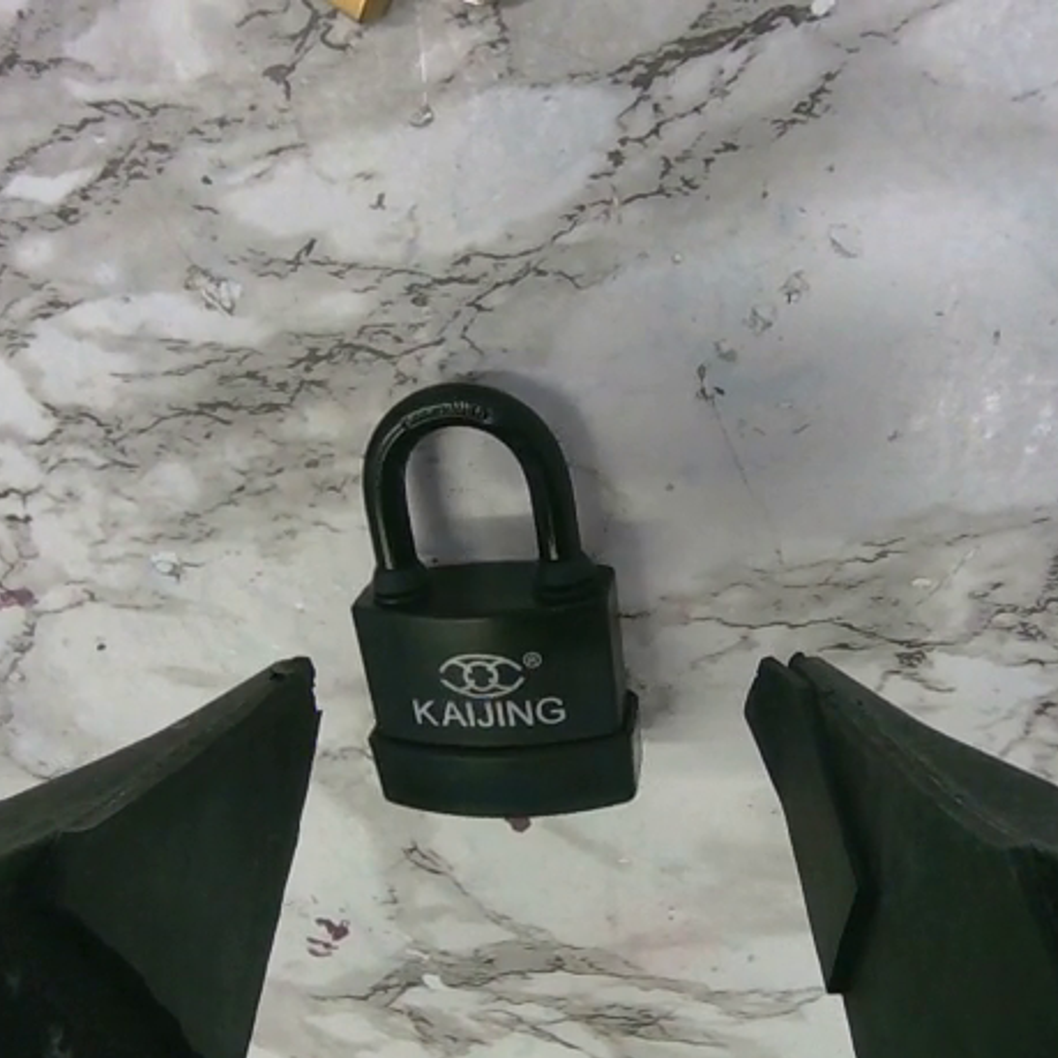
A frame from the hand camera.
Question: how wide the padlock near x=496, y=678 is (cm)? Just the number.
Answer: 5.1

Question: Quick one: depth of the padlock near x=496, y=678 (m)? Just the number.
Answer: 0.175

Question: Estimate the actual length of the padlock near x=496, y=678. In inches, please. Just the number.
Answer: 3.4

